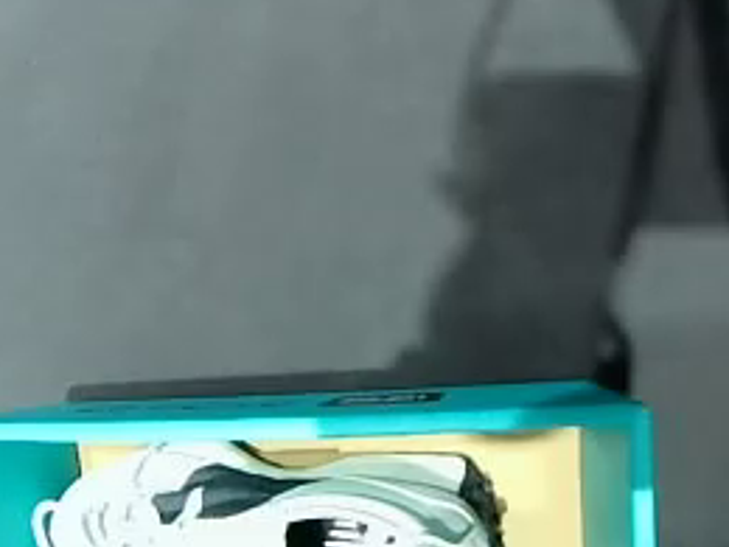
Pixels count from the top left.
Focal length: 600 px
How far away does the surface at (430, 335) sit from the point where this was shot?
0.351 m
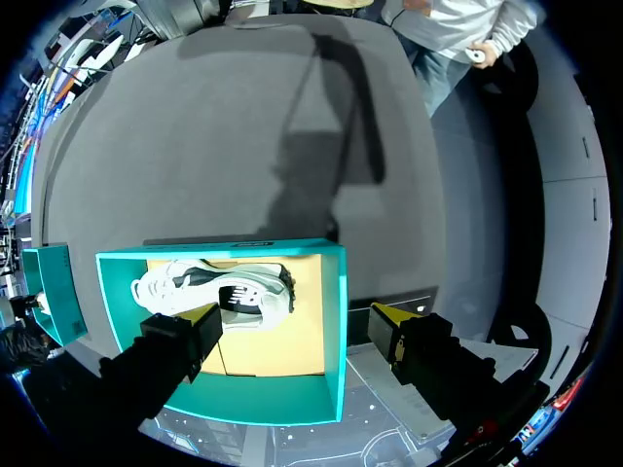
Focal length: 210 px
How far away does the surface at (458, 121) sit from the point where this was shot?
0.370 m
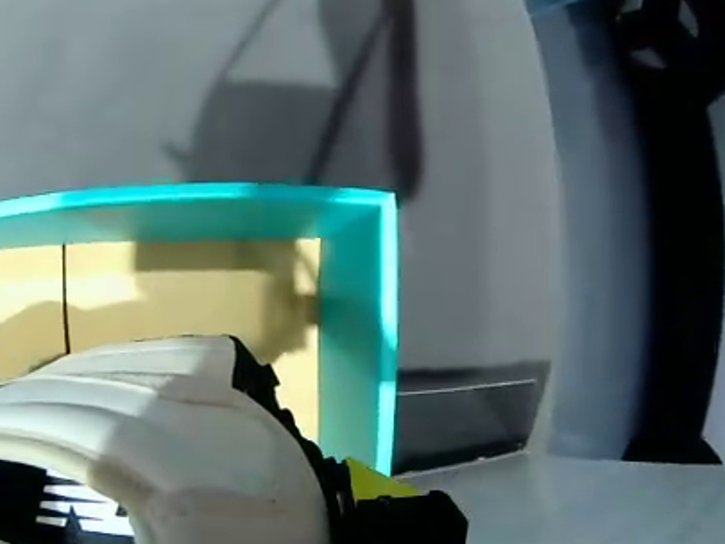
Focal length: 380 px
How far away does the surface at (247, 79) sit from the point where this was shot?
0.289 m
